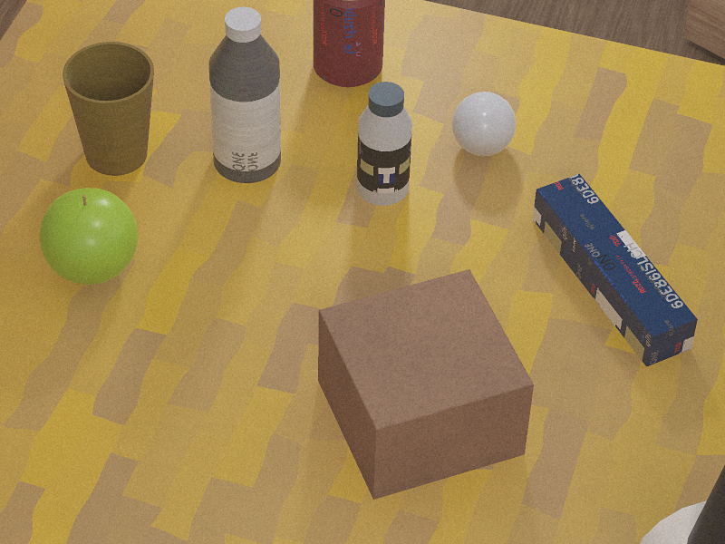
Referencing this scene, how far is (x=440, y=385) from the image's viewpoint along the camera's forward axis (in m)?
1.502

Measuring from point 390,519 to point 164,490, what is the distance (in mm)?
175

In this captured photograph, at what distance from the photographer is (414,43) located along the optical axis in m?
1.894

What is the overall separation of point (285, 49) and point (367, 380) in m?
0.484

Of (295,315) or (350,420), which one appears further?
(295,315)

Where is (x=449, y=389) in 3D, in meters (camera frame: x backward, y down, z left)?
(-1.499, 0.088, -0.065)

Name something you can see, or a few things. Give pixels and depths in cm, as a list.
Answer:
- bottle (384,146): 169.7 cm
- cup (116,121): 170.8 cm

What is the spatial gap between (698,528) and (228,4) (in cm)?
85.1

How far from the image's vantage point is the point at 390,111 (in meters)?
1.678

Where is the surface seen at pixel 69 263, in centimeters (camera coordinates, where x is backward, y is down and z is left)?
(-163.6, -0.7, 23.9)

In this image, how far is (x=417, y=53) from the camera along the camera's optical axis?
1884 millimetres

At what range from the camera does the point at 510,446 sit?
5.099ft

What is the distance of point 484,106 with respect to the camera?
175.5 centimetres

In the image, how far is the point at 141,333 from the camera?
164.6 cm

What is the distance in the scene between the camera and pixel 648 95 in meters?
1.851

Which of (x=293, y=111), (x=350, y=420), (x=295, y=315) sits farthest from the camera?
(x=293, y=111)

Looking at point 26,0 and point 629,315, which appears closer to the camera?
point 629,315

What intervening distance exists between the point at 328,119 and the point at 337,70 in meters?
0.046
